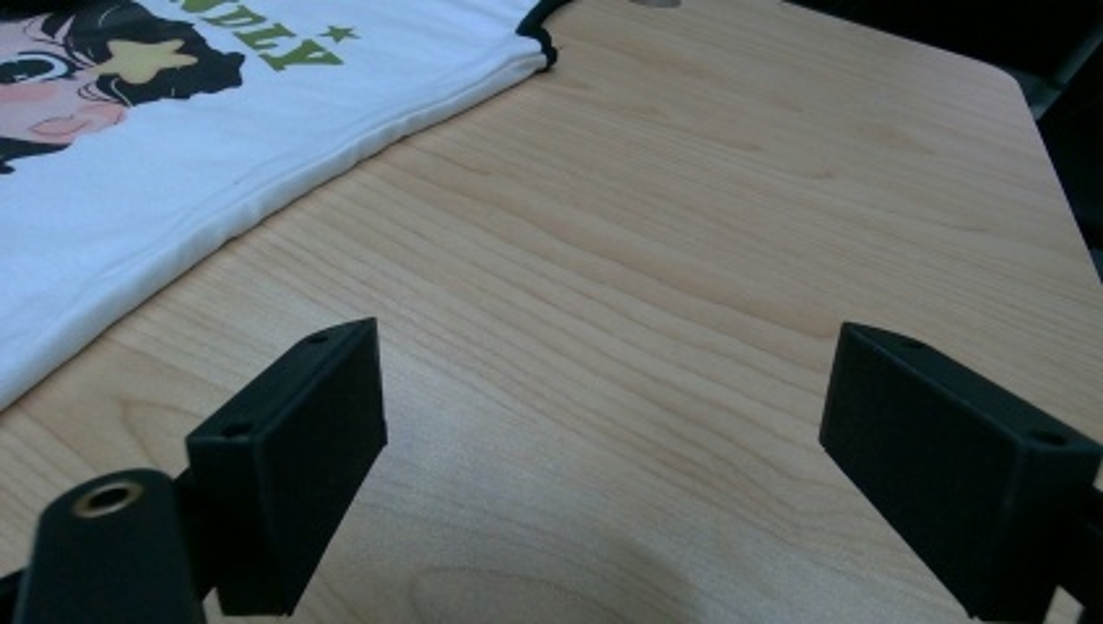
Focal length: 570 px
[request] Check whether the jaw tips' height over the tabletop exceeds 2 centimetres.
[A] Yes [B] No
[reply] A
